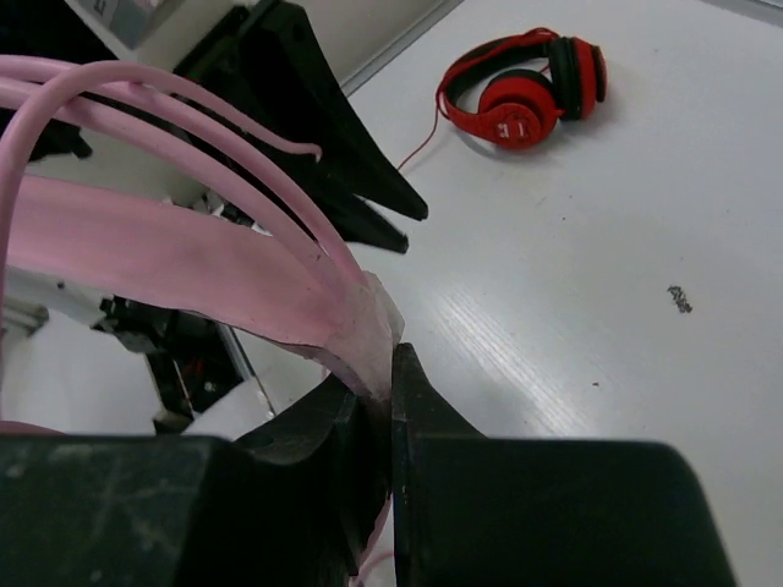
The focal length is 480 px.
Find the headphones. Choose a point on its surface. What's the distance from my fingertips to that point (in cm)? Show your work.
Where the fingertips would meet: at (383, 351), depth ≈ 14.9 cm
Headphones: at (523, 104), depth ≈ 51.3 cm
Ahead = object depth − fingertip depth = 51.3 − 14.9 = 36.4 cm
Right of the fingertips ≈ 13.6 cm
Down from the fingertips ≈ -21.8 cm
Straight-line distance = √(ahead² + right² + down²) = √(36.4² + 13.6² + (-21.8)²) = 44.6 cm
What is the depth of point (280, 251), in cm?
10.3
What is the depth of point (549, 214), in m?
0.520
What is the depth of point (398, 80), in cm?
71.2
